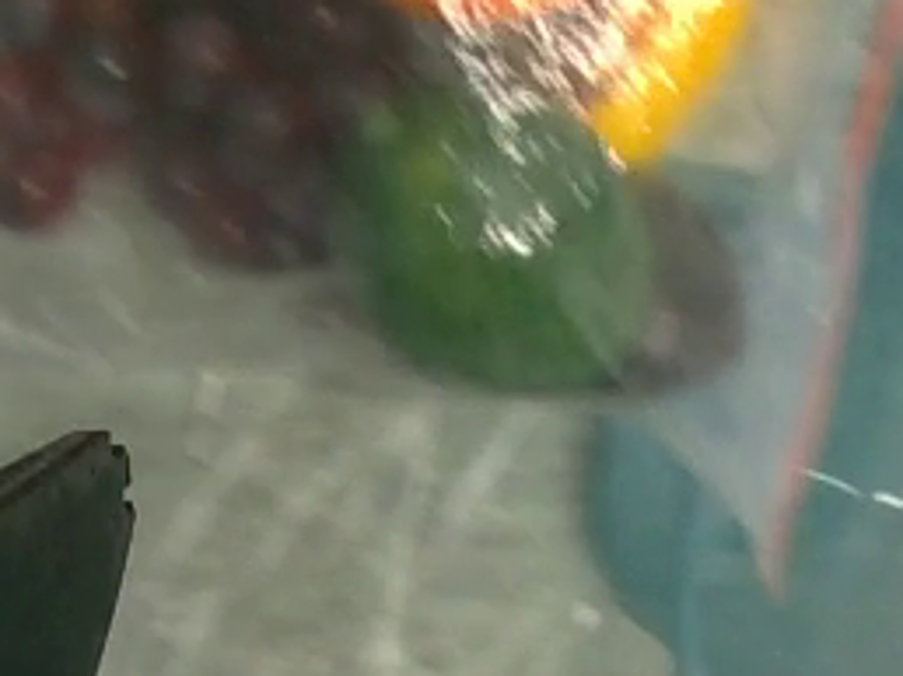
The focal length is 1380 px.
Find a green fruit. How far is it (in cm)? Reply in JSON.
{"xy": [498, 239], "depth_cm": 28.0}
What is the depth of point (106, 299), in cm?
35.2
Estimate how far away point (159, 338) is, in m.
0.364
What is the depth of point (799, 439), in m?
0.362
